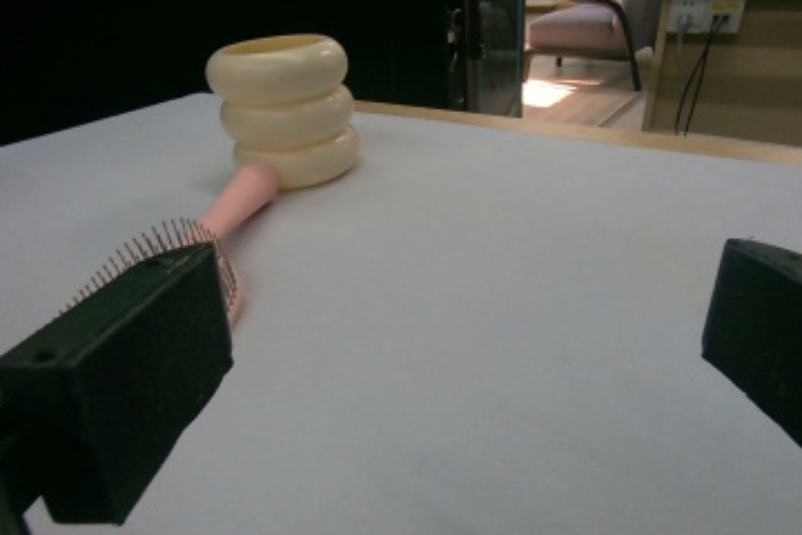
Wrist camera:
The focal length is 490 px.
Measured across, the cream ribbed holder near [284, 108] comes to 10 cm.
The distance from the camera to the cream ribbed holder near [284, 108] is 34 cm.
